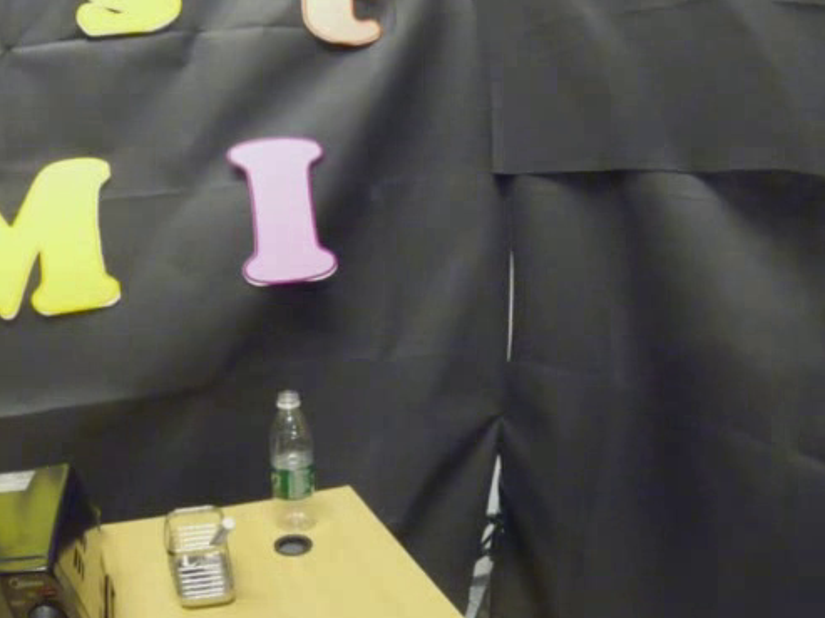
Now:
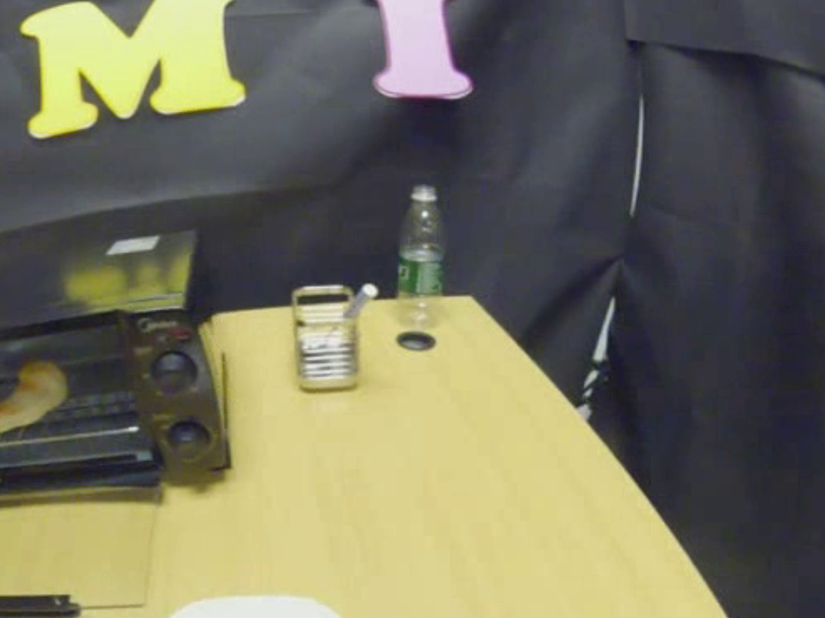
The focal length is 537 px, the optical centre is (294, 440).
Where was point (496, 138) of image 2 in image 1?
[367, 310]
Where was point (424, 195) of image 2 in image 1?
[288, 401]
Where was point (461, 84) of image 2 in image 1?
[326, 263]
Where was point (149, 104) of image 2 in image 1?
[31, 304]
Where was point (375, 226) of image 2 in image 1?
[250, 424]
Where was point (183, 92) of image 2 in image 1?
[61, 291]
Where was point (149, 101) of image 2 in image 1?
[31, 300]
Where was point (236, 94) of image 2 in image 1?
[111, 293]
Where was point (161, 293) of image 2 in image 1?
[27, 550]
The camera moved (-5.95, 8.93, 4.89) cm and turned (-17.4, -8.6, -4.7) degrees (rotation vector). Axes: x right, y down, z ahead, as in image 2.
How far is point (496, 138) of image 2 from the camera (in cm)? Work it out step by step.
In image 1: (367, 310)
Lens distortion: too large to triangulate
Depth ≈ 74.2 cm
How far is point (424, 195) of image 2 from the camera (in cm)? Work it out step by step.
In image 1: (288, 401)
Lens distortion: too large to triangulate
Depth ≈ 62.7 cm
